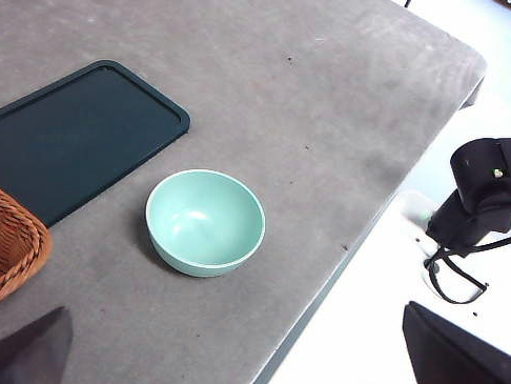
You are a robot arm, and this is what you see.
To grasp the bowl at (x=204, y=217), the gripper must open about 12.0 cm.
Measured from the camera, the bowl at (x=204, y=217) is 52.3 cm away.
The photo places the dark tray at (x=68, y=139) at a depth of 56.0 cm.
